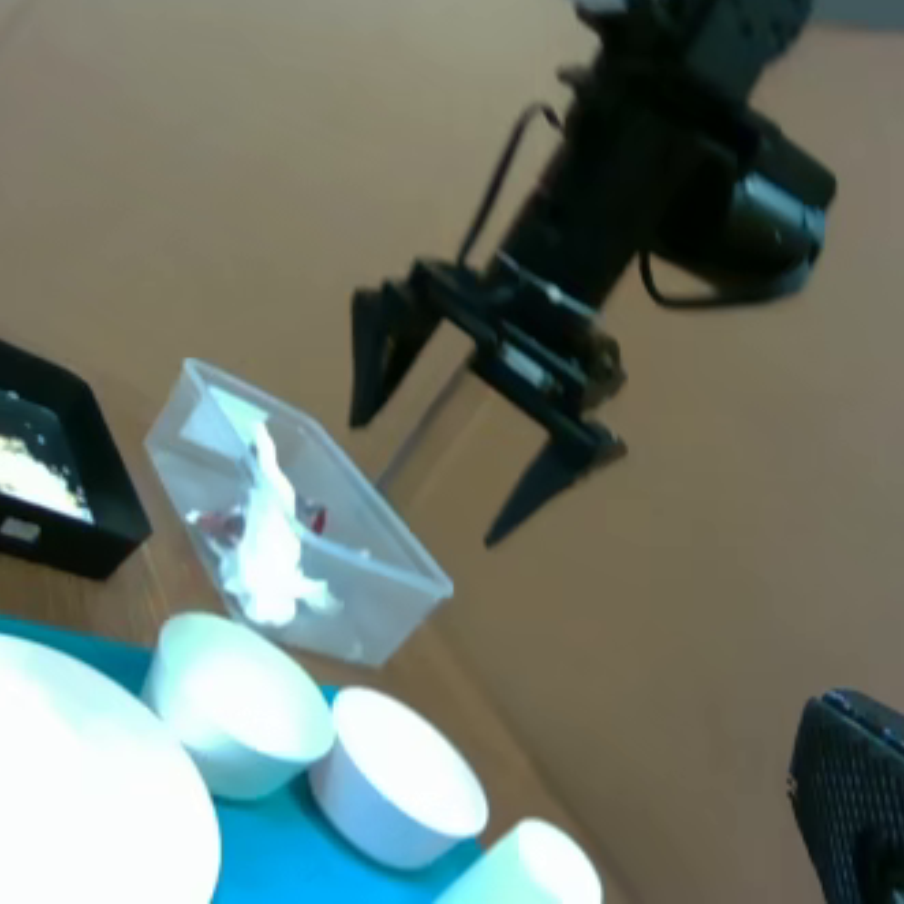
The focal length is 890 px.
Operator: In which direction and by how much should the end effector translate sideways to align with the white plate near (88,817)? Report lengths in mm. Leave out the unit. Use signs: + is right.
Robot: -139
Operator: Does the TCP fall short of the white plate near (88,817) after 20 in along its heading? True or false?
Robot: false
